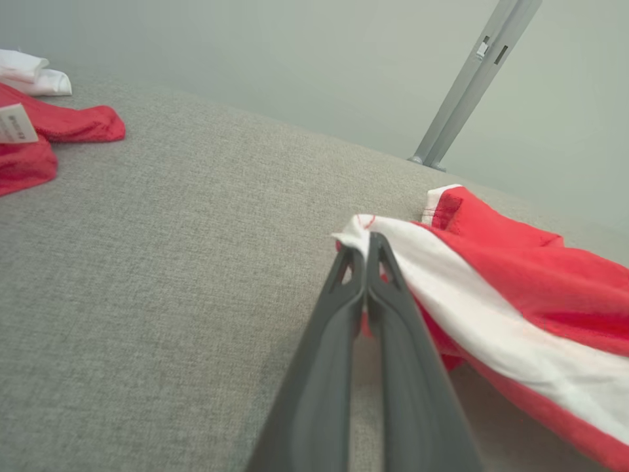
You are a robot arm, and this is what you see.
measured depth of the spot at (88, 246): 174 millimetres
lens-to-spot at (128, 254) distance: 177 millimetres
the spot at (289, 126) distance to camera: 343 millimetres
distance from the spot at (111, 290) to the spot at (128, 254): 22 millimetres
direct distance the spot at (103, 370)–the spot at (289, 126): 273 millimetres
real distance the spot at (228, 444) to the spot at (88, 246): 119 millimetres
